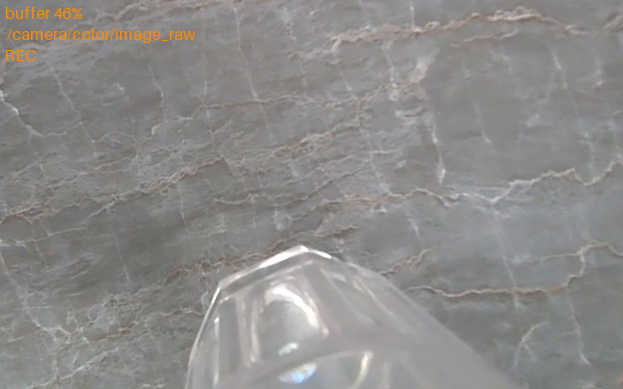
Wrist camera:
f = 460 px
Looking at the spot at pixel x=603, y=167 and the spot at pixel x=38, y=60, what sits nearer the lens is the spot at pixel x=38, y=60.
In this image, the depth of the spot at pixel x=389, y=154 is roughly 7.2 in.
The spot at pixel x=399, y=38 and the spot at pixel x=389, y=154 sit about 1.7 in from each other.
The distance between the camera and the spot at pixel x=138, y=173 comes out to 6.2 in.
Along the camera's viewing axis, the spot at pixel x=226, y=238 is 6.4 in out.
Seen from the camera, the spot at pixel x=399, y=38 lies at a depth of 7.5 in.
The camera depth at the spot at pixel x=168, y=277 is 6.1 in.
